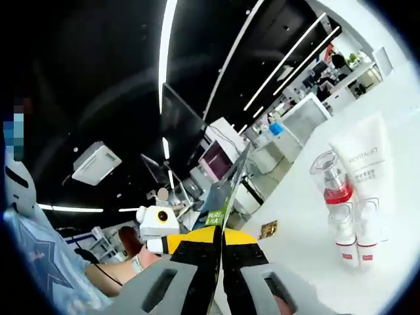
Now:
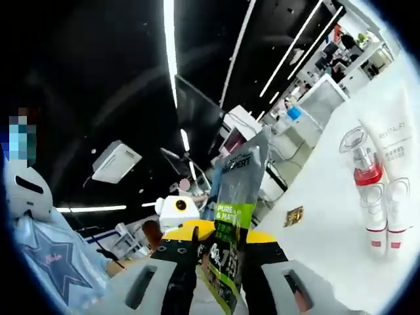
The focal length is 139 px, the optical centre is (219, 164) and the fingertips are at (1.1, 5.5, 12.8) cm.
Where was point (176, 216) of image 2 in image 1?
[156, 227]
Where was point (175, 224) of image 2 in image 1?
[155, 233]
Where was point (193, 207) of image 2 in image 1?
[173, 218]
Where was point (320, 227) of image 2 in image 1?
[294, 240]
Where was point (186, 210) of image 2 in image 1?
[167, 221]
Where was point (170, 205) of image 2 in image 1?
[153, 214]
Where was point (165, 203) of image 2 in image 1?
[147, 212]
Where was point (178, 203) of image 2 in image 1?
[160, 213]
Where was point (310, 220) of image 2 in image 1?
[285, 233]
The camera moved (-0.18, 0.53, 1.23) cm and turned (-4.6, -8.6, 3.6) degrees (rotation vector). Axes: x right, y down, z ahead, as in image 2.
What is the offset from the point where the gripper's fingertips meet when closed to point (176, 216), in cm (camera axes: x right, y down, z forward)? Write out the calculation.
In image 1: (156, 227)
Lens distortion: too large to triangulate
Estimated depth ≈ 23.1 cm
Right of the camera ≈ -7.8 cm
Down from the camera ≈ 9.6 cm
From the fingertips = (right, down, depth) - fingertips = (-7.8, 9.6, 23.1) - (1.1, 5.5, 12.8) = (-8.9, 4.1, 10.3) cm
Between the fingers? no
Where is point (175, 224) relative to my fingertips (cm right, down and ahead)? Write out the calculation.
In image 1: (155, 233)
Lens distortion: too large to triangulate
Estimated depth ≈ 22.6 cm
Right of the camera ≈ -7.9 cm
Down from the camera ≈ 10.9 cm
From the fingertips = (right, down, depth) - fingertips = (-7.9, 10.9, 22.6) - (1.1, 5.5, 12.8) = (-9.0, 5.4, 9.8) cm
Between the fingers? no
